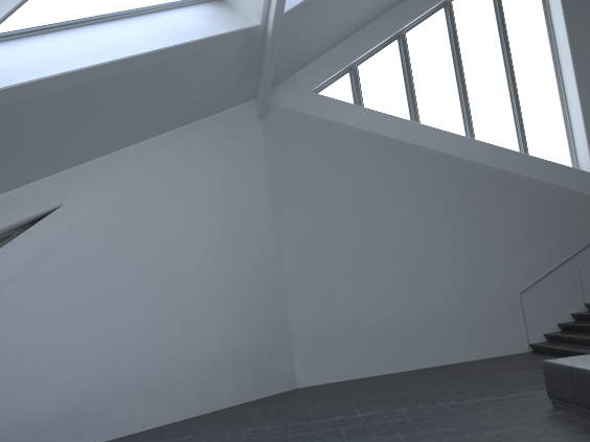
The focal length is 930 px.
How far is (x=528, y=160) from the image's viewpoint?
827 inches

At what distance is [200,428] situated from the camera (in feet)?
46.0

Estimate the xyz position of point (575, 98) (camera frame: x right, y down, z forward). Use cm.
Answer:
(646, -283, 2169)

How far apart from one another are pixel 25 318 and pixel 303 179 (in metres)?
7.91

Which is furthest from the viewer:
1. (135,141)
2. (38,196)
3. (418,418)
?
(135,141)

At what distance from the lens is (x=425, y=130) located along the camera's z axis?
66.9ft

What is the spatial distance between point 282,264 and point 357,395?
3.99 metres

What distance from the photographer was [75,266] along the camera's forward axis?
46.0ft

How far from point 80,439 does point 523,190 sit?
11.7m

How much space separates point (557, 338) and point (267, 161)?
7.01 m

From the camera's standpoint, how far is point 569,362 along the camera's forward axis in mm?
10993

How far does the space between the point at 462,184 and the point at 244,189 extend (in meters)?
5.11

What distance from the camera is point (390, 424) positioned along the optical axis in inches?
466

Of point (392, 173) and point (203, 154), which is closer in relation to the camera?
point (203, 154)

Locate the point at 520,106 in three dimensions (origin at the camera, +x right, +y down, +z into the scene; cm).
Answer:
(522, -268, 2177)

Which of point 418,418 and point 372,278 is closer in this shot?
point 418,418

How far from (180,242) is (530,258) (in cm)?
841

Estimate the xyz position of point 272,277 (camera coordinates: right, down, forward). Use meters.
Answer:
(-0.46, 1.13, 18.73)

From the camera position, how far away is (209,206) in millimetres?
17283

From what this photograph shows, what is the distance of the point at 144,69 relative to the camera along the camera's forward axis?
48.4 feet

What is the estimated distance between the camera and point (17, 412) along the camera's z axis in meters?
12.6

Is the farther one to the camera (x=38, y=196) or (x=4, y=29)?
(x=38, y=196)

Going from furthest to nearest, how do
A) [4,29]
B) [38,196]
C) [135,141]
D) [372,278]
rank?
[372,278] > [135,141] > [38,196] > [4,29]
